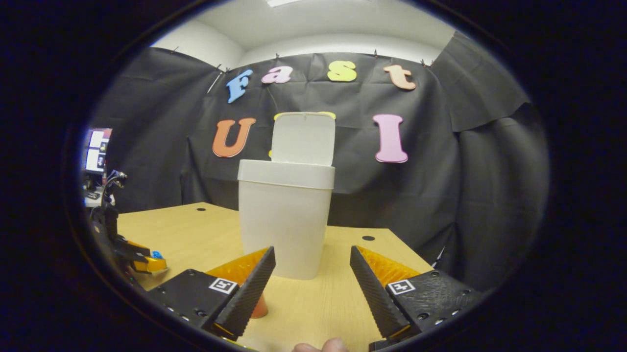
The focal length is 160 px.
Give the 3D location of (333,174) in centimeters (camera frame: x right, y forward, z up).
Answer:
(3.5, 30.4, 1.6)

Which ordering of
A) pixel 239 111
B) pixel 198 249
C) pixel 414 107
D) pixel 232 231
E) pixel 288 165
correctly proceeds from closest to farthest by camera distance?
pixel 288 165 → pixel 198 249 → pixel 232 231 → pixel 414 107 → pixel 239 111

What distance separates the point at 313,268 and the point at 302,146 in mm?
381

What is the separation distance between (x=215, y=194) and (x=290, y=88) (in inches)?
36.63

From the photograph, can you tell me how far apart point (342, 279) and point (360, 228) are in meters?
0.44

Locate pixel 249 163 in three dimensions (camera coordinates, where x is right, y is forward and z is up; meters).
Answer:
(-0.137, 0.295, 0.041)

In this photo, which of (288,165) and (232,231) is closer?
(288,165)

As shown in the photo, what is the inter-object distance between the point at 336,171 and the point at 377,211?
0.31 meters

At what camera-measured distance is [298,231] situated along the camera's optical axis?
289 millimetres

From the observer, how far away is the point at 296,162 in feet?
1.54

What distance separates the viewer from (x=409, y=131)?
67.0 cm

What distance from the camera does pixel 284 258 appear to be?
0.958 ft

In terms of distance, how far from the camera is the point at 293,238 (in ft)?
0.95

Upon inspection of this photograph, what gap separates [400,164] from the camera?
2.269 feet

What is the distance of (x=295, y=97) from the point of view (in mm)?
832

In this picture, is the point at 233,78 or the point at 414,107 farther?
the point at 233,78

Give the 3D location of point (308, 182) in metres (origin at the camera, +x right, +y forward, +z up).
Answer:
(-0.013, 0.283, -0.003)

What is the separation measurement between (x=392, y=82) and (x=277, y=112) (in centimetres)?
76.9

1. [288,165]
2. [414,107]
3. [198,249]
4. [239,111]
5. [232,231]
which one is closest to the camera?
[288,165]

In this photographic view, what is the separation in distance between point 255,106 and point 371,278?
1.11 metres

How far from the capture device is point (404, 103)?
26.83 inches

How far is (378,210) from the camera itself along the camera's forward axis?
73.1cm

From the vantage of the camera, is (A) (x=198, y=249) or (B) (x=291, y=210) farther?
(A) (x=198, y=249)
